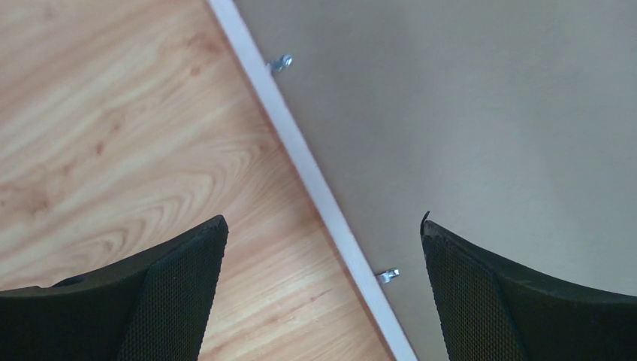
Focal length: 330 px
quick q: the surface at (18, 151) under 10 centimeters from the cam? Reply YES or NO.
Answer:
NO
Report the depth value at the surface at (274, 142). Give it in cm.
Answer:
24.5 centimeters
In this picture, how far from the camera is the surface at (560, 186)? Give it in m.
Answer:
0.240 meters
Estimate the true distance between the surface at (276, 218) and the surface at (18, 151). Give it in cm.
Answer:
20.4 centimeters
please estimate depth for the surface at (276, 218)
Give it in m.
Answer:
0.254 meters
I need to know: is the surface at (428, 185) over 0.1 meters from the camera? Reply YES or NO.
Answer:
YES
